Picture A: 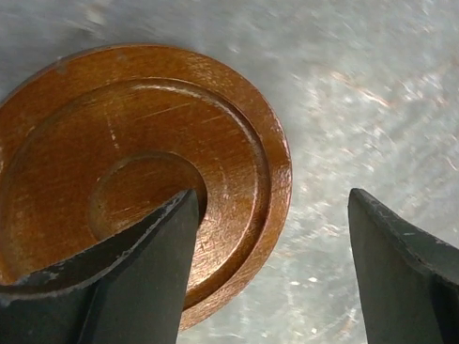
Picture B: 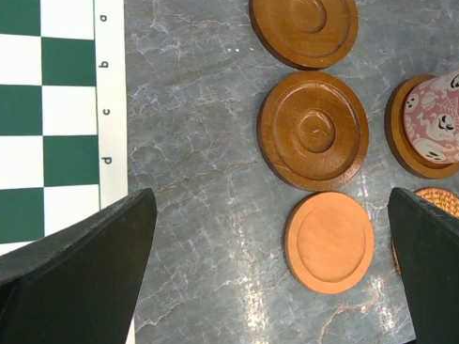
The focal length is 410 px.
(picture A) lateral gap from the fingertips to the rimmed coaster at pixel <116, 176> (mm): 50 left
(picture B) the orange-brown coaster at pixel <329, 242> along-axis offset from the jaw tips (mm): 86
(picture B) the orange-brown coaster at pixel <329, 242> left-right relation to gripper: right
